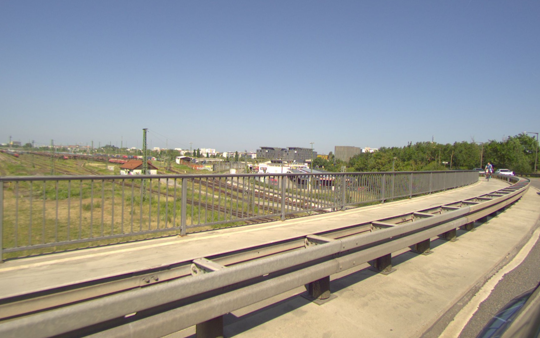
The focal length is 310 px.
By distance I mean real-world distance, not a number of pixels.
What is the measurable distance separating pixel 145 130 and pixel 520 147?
87590mm

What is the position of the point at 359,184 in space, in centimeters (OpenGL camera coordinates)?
(252, -43, -881)

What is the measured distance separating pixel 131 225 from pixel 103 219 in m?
5.68

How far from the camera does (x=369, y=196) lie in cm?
924

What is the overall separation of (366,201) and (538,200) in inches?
358

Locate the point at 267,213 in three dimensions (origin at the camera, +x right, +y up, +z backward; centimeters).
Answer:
(-53, -761, -5410)

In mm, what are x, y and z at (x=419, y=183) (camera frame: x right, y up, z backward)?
(5826, -559, -12219)

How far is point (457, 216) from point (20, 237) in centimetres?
4234

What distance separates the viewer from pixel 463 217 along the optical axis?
5.38 metres

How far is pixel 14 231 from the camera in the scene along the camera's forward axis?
35070 mm

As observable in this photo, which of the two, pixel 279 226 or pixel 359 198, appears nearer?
pixel 359 198

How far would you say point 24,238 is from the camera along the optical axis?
32.5 meters

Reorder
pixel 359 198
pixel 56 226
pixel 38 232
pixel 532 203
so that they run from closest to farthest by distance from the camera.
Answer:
1. pixel 359 198
2. pixel 532 203
3. pixel 38 232
4. pixel 56 226

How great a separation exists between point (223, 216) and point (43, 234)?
2203 centimetres

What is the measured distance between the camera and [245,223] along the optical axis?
147 feet

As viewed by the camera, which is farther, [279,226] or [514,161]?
[514,161]

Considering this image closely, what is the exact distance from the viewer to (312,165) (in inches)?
2132

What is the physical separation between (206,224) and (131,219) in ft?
38.5

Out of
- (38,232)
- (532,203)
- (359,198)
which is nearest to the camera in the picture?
(359,198)

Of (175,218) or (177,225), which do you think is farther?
(175,218)

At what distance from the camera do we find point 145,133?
58497 millimetres

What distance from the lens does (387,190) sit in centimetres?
1012

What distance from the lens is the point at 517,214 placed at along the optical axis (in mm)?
9103
